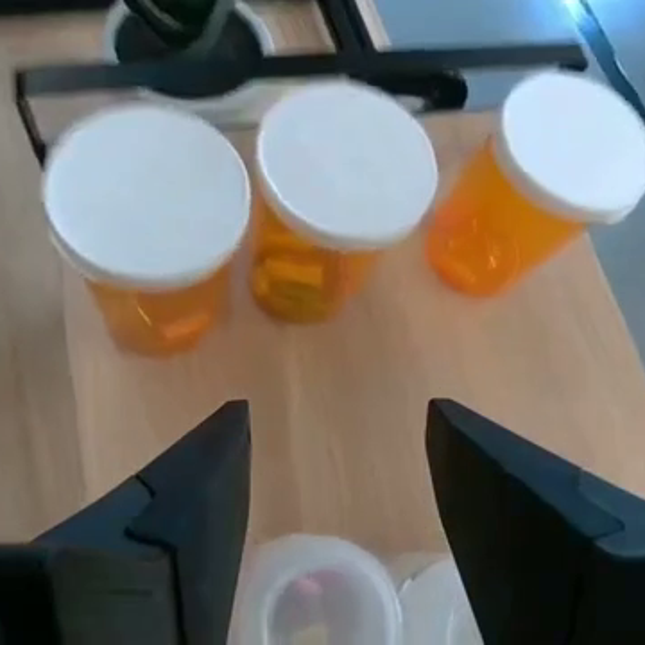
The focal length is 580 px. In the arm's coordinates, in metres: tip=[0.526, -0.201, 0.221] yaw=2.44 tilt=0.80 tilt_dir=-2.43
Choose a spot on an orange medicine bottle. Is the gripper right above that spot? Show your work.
Orange medicine bottle: pixel (558, 176)
Where the gripper would land: (289, 482)
Error right in the picture ≈ 0.059 m
Error up in the picture ≈ 0.068 m
Picture right, in the arm's axes = (cos(yaw), sin(yaw)) = (cos(2.44), sin(2.44)) = (-0.764, 0.645)
Picture up, in the arm's axes = (-sin(yaw), cos(yaw)) = (-0.645, -0.764)
Move = error right × picture right + error up × picture up = 0.059 × (-0.764, 0.645) + 0.068 × (-0.645, -0.764) = (-0.089, -0.014) m
Target = tip + move = (0.526, -0.201) + (-0.089, -0.014) = (0.437, -0.215) m
Distance to move = √((-0.089)² + (-0.014)²) = 0.090 m
Lined up (within 0.02 m)? 0.090 ≥ 0.02, so no
